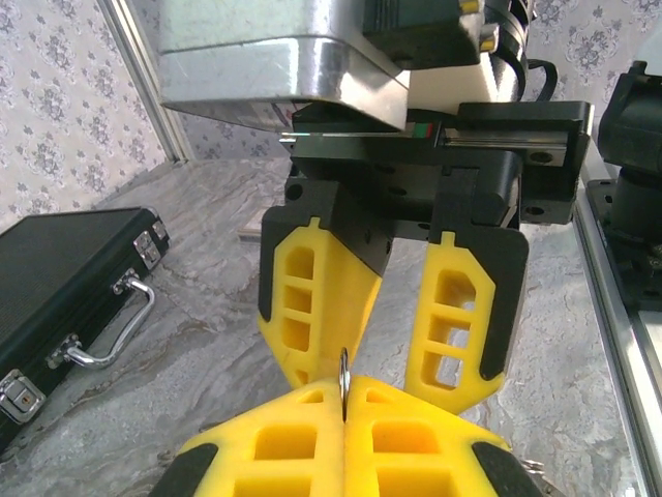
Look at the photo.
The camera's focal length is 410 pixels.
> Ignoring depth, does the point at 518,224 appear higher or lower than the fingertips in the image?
higher
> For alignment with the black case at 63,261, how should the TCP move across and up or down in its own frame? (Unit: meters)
0.286 meters left; 0.119 meters down
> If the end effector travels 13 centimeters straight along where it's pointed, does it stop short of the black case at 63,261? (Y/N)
Y
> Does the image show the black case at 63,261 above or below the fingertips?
above
